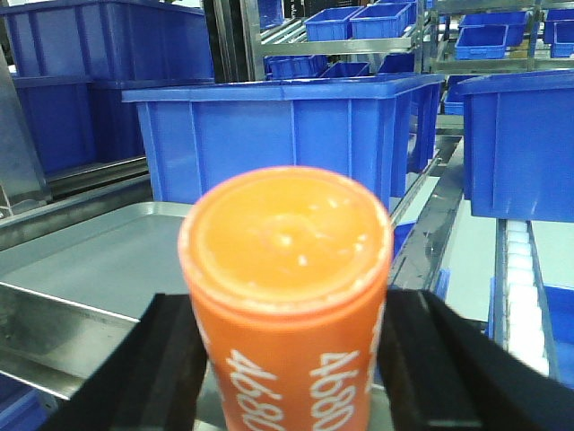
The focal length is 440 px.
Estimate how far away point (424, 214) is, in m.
0.538
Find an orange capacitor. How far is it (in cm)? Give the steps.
Location: (284, 241)
Edges: (190, 299), (385, 299)
Span in the image = 385 - 190 = 195 px
Physical span ~ 3.9 cm
Distance = focal length * physical span / span in the image = 440 * 3.9 / 195 = 8.8 cm
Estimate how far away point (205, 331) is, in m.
0.092
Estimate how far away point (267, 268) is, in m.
0.086
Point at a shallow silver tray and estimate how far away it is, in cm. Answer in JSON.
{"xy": [90, 259], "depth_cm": 47.7}
